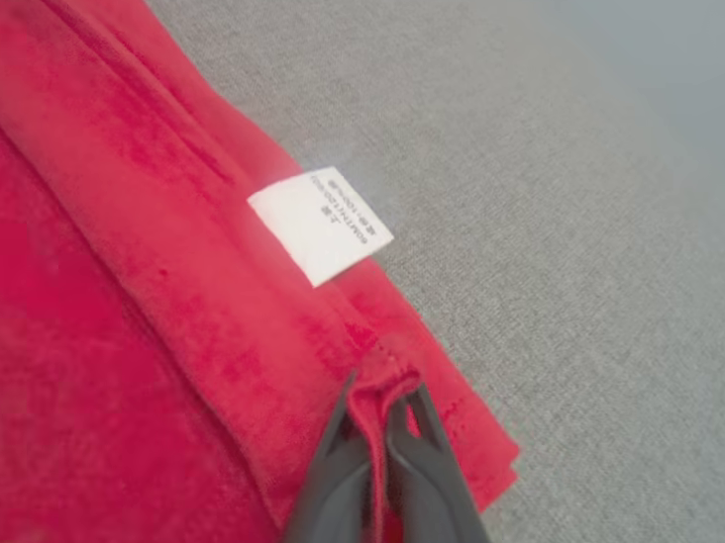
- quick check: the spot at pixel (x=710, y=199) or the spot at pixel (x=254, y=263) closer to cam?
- The spot at pixel (x=254, y=263)
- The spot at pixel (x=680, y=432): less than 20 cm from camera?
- Yes
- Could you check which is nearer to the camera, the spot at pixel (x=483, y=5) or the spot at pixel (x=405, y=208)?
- The spot at pixel (x=405, y=208)
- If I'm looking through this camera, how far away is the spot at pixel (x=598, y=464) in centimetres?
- 13.0 cm
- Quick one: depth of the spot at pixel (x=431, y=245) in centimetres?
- 15.3 cm
